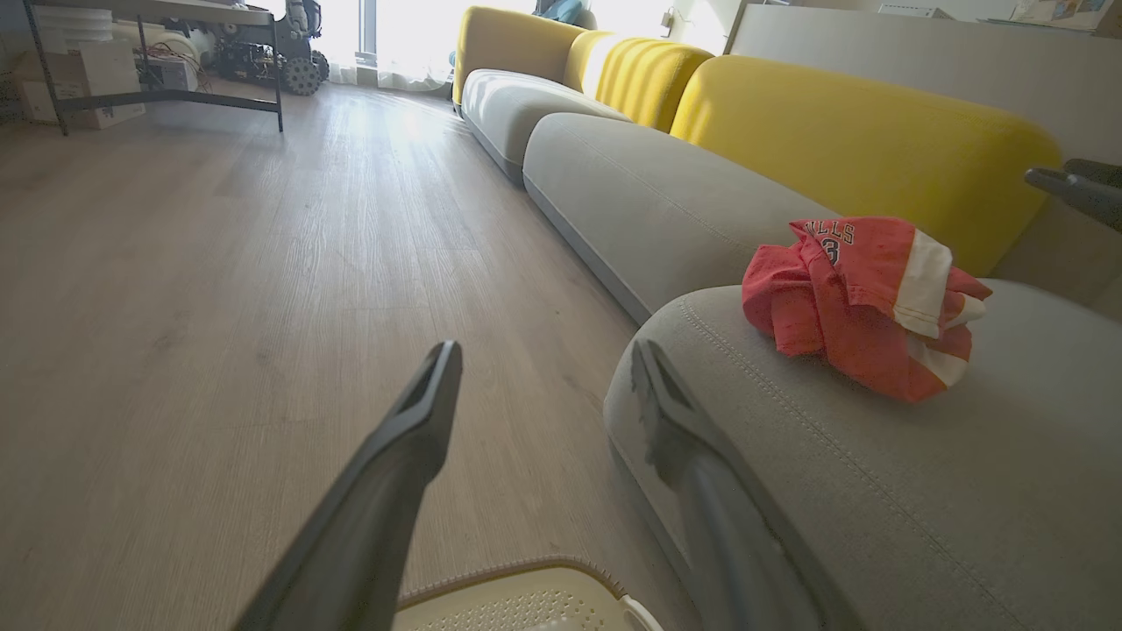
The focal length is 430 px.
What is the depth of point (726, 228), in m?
0.829
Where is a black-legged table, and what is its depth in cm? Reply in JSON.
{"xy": [175, 96], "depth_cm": 178.9}
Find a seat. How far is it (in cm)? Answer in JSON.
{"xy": [877, 491], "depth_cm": 33.7}
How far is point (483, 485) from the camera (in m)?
0.644
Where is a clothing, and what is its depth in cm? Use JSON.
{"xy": [859, 298], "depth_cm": 37.6}
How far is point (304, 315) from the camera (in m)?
0.901
